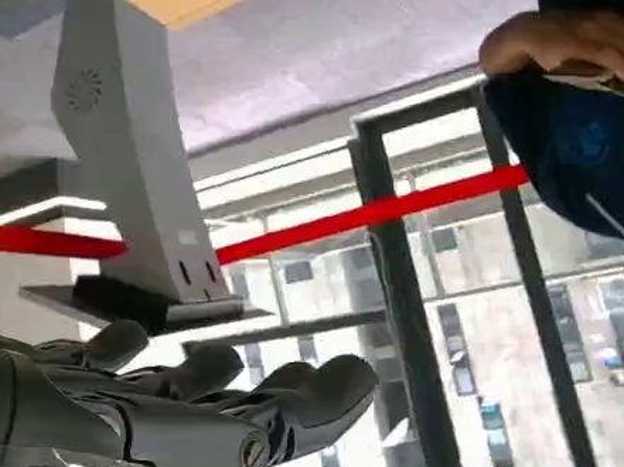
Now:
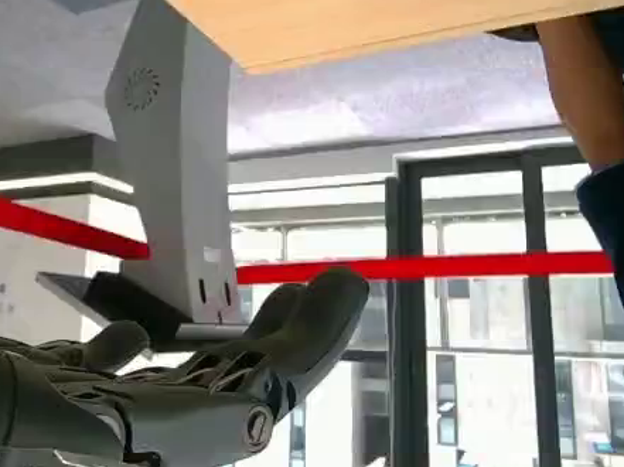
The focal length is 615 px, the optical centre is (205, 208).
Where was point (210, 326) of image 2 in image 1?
[199, 304]
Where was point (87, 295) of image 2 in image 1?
[73, 298]
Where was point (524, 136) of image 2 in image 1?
[469, 73]
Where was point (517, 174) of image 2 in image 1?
[471, 112]
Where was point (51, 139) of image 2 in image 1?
[15, 171]
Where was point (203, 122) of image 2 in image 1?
[151, 111]
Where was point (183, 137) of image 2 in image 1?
[135, 129]
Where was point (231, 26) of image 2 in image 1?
out of view
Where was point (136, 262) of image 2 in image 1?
[114, 260]
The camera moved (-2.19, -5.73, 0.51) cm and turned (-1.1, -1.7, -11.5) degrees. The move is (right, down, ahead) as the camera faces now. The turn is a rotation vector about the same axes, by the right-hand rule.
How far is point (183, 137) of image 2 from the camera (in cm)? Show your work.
Same point in image 1: (135, 129)
Lens distortion: small
Corrected for the turn = (135, 129) rotated by (1.1, 1.7, 11.5) degrees = (171, 107)
Disparity in y = 107 − 137 = -30 px
Pixels from centre = 107 − 208 = -101 px
Depth = (focal length × move down − pixels from centre × move ahead) / disparity = (615 × (-5.73) − (-101) × 0.51) / (-30) = (-3523.95 − (-51.51)) / (-30) = -3472.44 / (-30) = 115.7 cm
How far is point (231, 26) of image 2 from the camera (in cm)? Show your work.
Same point in image 1: out of view, so can't triangulate
Depth by eye ≈ 49.2 cm
